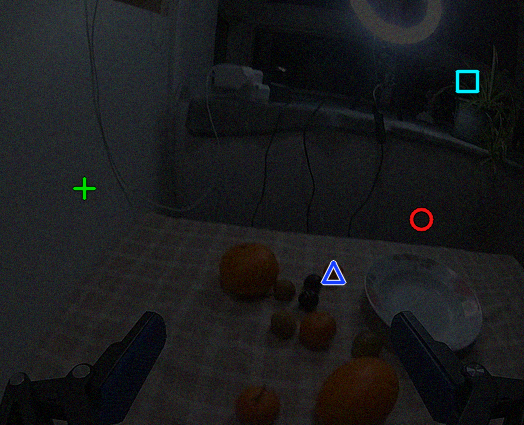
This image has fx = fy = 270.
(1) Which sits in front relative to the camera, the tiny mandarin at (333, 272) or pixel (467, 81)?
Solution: The tiny mandarin at (333, 272)
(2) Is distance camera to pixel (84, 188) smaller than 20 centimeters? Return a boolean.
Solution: False
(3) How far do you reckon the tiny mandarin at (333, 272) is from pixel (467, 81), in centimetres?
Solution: 143.2 centimeters
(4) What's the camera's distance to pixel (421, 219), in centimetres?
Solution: 60.5 centimeters
